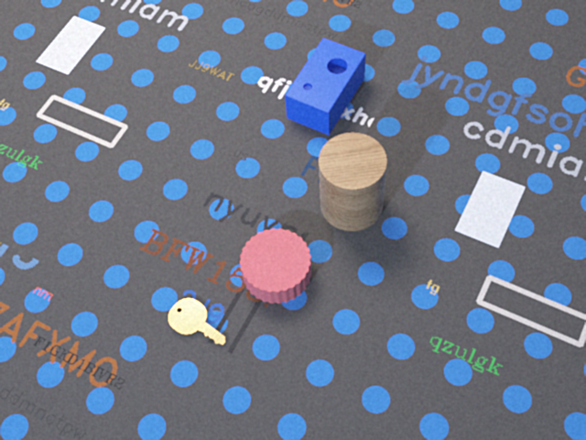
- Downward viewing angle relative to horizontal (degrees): 60
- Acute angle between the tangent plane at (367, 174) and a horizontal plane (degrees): 0
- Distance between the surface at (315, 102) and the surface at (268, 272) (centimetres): 15
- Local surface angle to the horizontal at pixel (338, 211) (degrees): 90
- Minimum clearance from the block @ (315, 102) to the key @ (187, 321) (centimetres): 17
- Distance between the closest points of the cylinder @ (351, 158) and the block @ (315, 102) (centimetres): 4
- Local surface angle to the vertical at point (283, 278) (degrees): 90
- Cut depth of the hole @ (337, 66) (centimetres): 1
